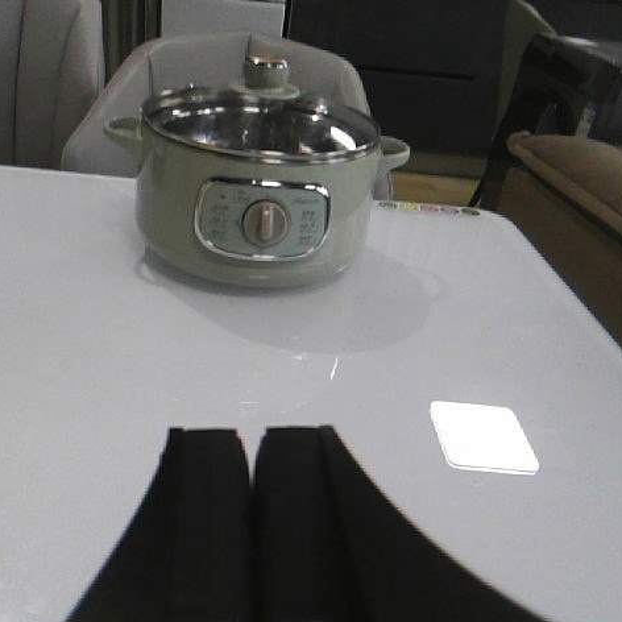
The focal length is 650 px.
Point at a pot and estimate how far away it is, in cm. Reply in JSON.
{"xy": [258, 170], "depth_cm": 55.2}
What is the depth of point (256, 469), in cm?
10.6
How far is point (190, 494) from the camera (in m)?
0.097
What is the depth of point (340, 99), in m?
0.959
